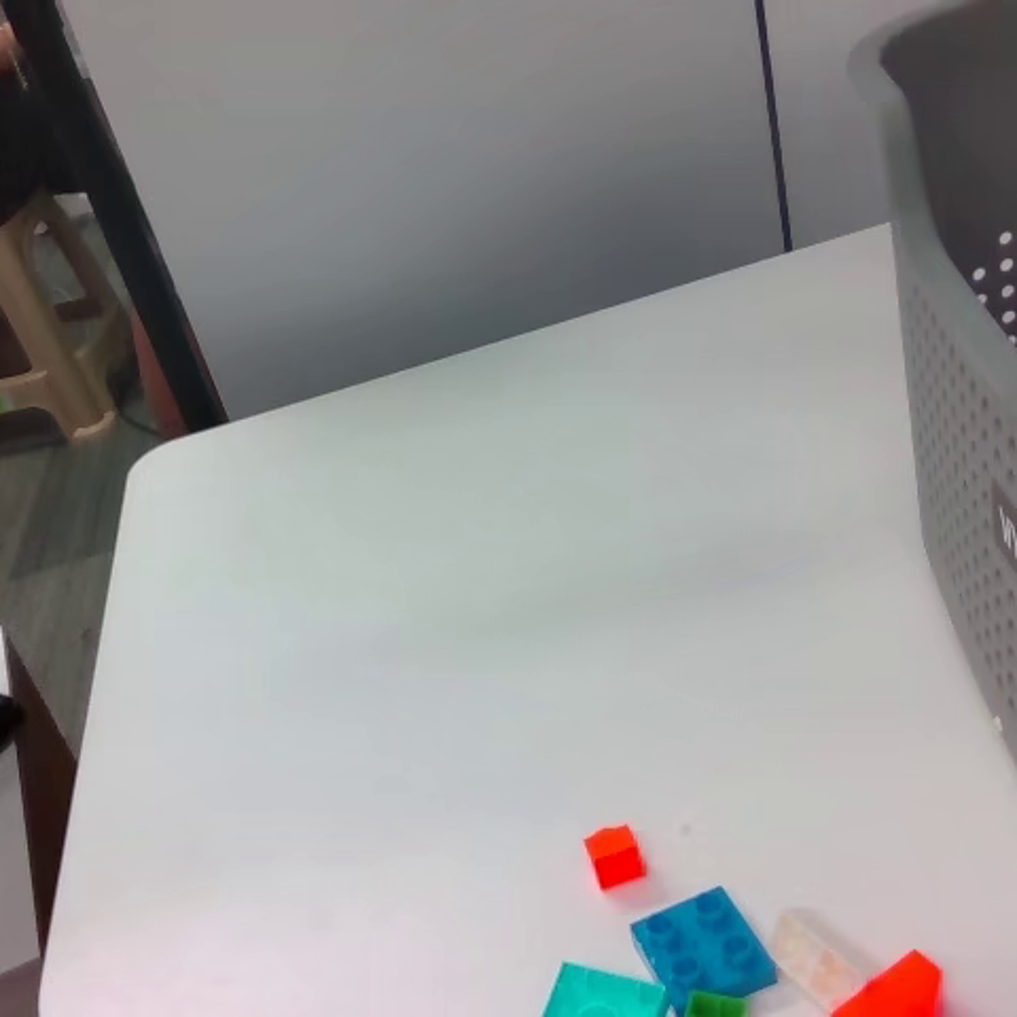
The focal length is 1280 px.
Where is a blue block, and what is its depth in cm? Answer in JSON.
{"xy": [700, 943], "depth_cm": 37.6}
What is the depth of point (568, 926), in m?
0.406
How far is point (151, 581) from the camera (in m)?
0.645
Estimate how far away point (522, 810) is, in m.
0.451
